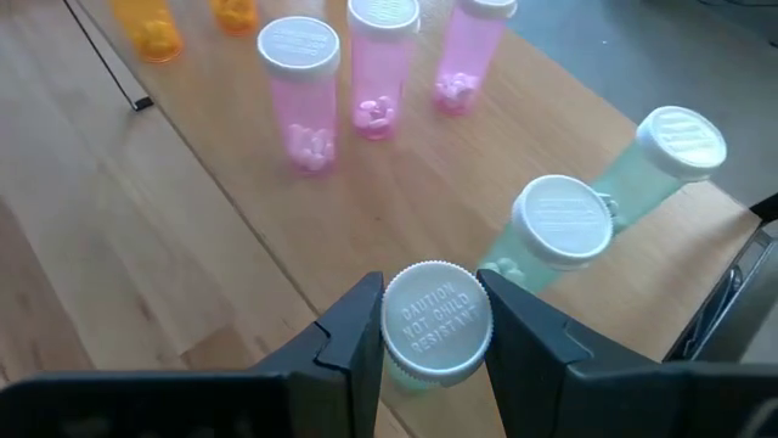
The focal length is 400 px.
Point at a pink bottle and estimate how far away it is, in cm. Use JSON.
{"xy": [298, 43], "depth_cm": 12.8}
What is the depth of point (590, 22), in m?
1.956
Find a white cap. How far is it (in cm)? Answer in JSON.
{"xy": [435, 309], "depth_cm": 8.7}
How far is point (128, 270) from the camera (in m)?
0.290
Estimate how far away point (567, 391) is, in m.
0.060
